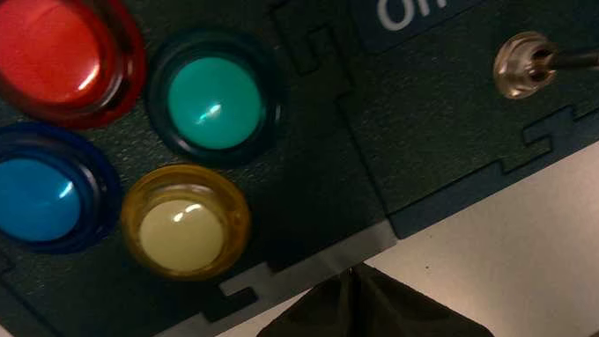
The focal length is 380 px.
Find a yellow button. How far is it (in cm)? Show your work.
Pixel: (184, 211)
Opposite edges: (122, 222), (249, 222)
Size in the image = 249 - 122 = 127 px
True size ≈ 3.3 cm
Depth = focal length * true size / size in the image = 380 * 3.3 / 127 = 9.9 cm
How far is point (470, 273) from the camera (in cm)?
23.6
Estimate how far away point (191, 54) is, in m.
0.087
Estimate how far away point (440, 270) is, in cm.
23.2
